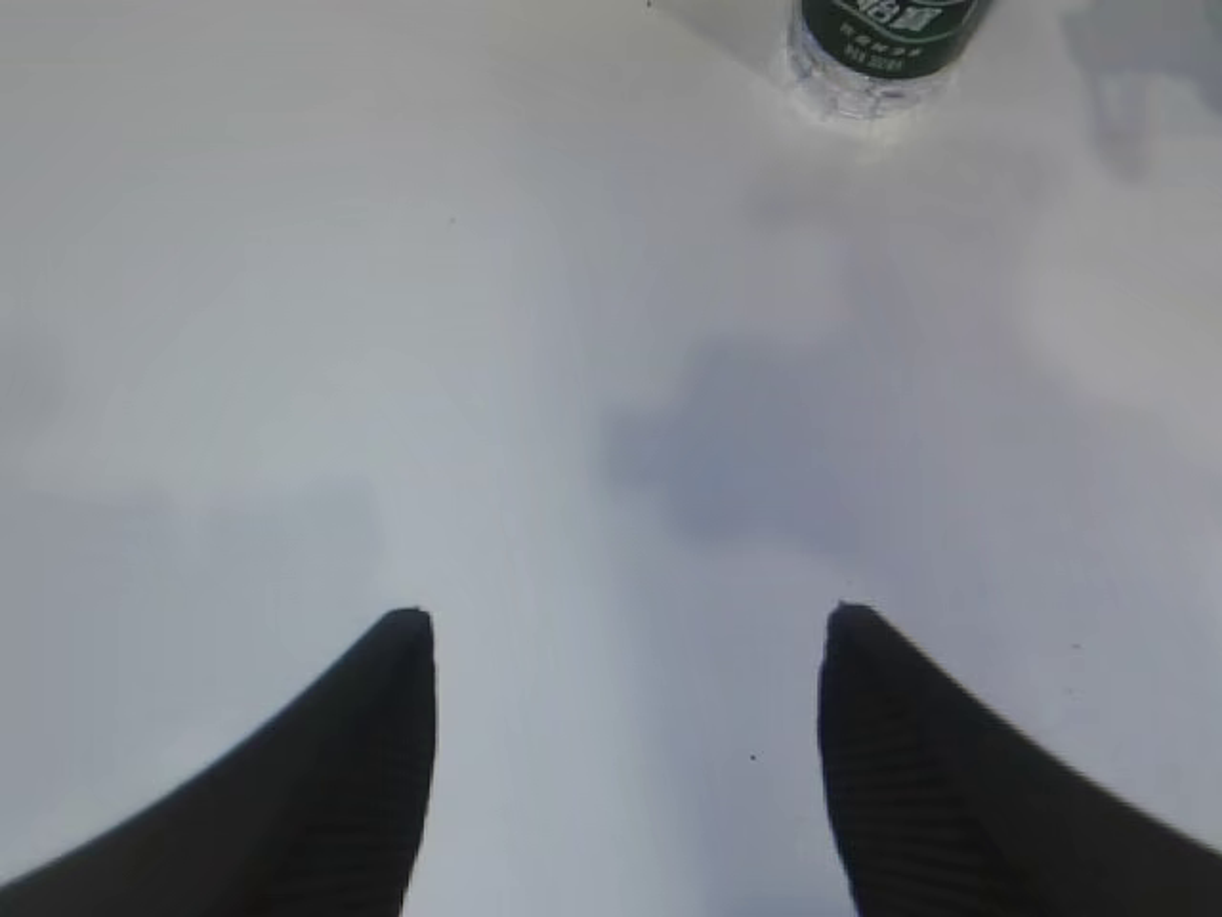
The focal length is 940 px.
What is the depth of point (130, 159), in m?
0.315
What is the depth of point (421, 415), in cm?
30.0
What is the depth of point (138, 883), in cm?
6.4
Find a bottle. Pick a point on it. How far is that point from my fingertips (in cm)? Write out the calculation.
Where the fingertips would meet: at (629, 675), depth ≈ 12.0 cm
Bottle: at (871, 58), depth ≈ 29.7 cm
Forward = object depth - fingertip depth = 29.7 - 12.0 = 17.7 cm
Right of the fingertips ≈ 7.9 cm
Down from the fingertips ≈ -14.8 cm
Total distance = sqrt(forward^2 + right^2 + down^2) = sqrt(17.7^2 + 7.9^2 + (-14.8)^2) = 24.4 cm
